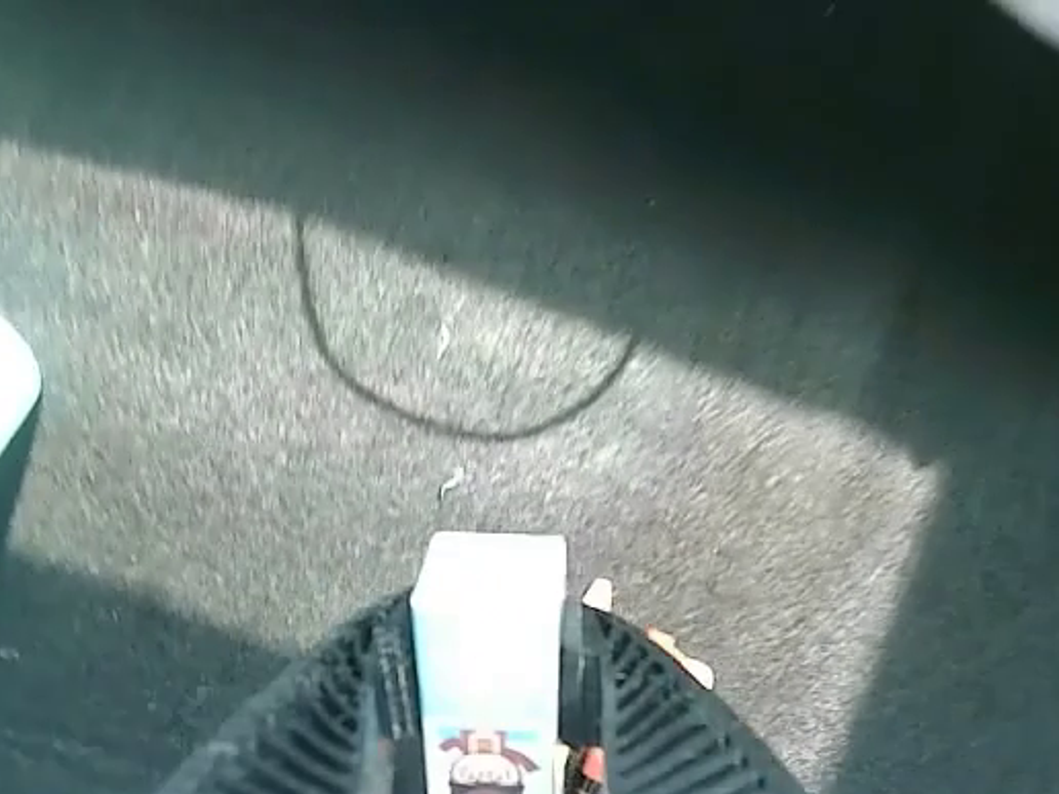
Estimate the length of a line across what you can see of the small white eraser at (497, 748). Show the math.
True size: about 1.9 cm
Opposite edges: (423, 748), (553, 749)
Size in pixels = sqrt((553 - 423)^2 + (749 - 748)^2) = 130 px
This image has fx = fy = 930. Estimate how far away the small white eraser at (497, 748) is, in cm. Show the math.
Depth = focal length * true size / size in pixels = 930 * 1.9 / 130 = 13.6 cm
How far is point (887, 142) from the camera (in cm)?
26.6
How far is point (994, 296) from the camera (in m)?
0.270
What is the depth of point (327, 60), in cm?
24.2
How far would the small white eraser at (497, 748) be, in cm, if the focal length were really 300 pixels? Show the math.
Depth = focal length * true size / size in pixels = 300 * 1.9 / 130 = 4.4 cm
